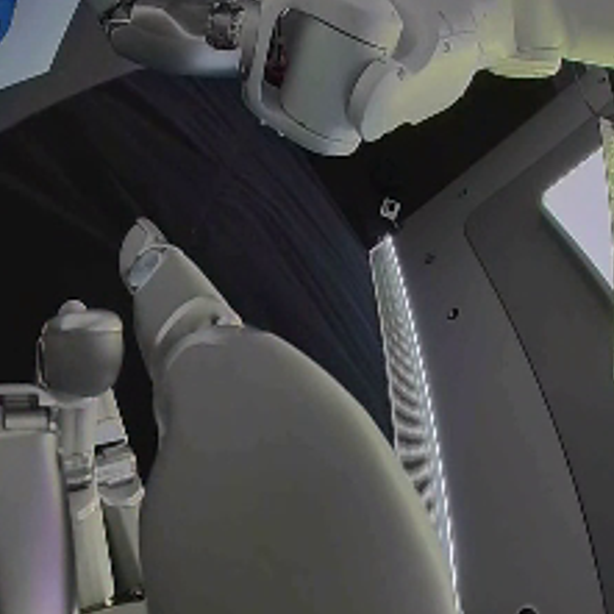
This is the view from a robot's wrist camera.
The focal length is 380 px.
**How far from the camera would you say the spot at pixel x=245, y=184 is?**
184 centimeters.

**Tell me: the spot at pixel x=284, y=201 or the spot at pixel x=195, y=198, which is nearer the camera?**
The spot at pixel x=195, y=198.

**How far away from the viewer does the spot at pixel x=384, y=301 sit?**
274 centimeters.

